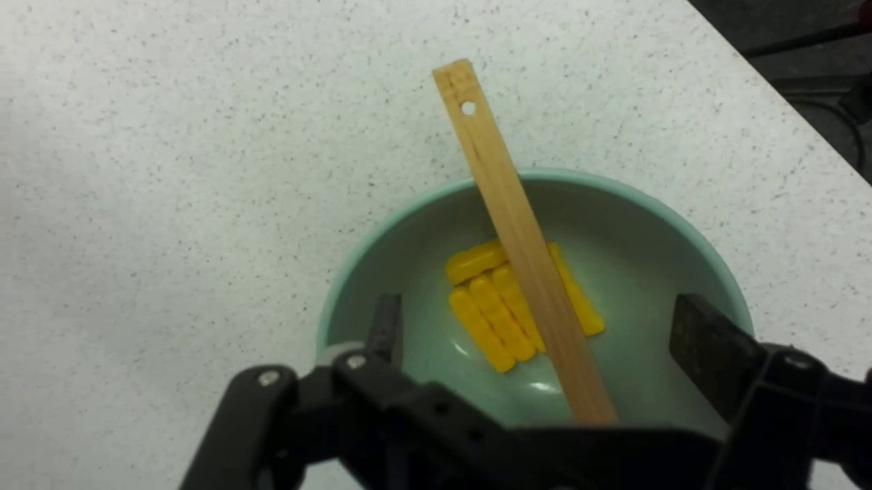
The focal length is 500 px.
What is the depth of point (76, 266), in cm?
30.5
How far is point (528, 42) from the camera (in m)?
0.240
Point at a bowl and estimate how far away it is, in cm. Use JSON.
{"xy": [654, 272], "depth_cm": 20.7}
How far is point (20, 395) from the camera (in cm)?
33.9
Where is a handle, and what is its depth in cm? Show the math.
Position in the image: (524, 241)
Edge pixels: (506, 253), (543, 238)
Apparent size = √((543 − 506)² + (253 − 238)²) = 40 px
Physical size ≈ 1.2 cm
Distance from the camera = focal length × physical size ÷ apparent size = 500 × 1.2 ÷ 40 = 15.0 cm
